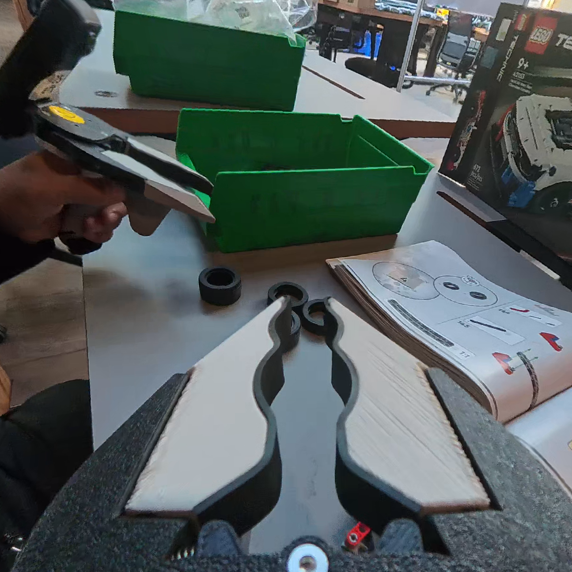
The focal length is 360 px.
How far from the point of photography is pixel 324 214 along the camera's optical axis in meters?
0.465

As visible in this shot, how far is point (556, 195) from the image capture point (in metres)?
0.536

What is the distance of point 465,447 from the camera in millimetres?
68

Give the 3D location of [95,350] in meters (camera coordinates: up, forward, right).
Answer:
(-0.061, 0.320, -0.164)

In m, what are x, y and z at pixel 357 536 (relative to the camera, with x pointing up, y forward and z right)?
(-0.148, 0.185, 0.043)

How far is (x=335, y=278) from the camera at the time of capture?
1.434 ft

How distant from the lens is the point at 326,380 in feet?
1.019

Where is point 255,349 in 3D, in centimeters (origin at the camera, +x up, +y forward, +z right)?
(-2.0, 10.3, -0.8)

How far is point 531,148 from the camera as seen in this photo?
575 millimetres

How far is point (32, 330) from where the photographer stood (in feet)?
4.016

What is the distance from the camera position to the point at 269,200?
0.422m

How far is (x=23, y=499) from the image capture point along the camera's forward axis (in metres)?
0.280
